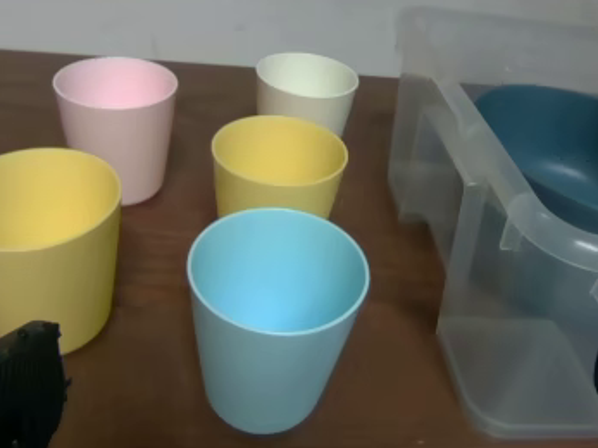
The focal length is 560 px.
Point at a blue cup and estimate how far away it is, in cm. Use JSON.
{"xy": [278, 267], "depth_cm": 27.6}
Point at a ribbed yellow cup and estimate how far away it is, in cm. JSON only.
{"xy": [30, 207], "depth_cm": 29.2}
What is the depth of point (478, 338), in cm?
26.7
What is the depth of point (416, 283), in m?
0.358
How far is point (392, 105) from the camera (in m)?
0.581
